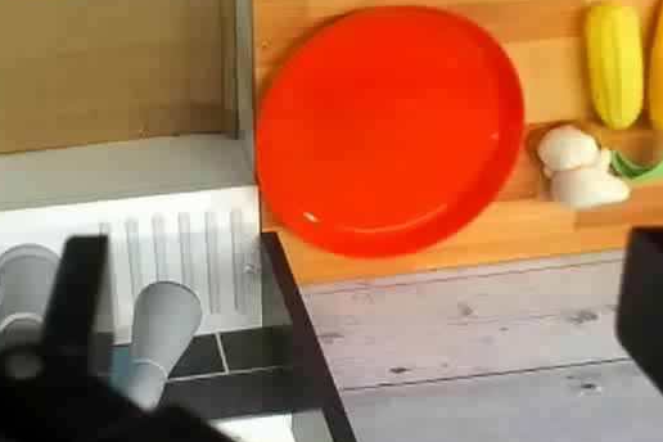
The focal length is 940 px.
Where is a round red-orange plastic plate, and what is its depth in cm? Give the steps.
Position in the image: (391, 123)
Edge pixels: (256, 131), (522, 131)
Span in pixels = 522 - 256 = 266 px
Physical span ≈ 18.3 cm
Depth = focal length · physical span / span in pixels = 940 · 18.3 / 266 = 64.7 cm
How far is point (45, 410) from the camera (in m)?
0.105
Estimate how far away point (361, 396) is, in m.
0.595
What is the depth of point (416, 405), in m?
0.587
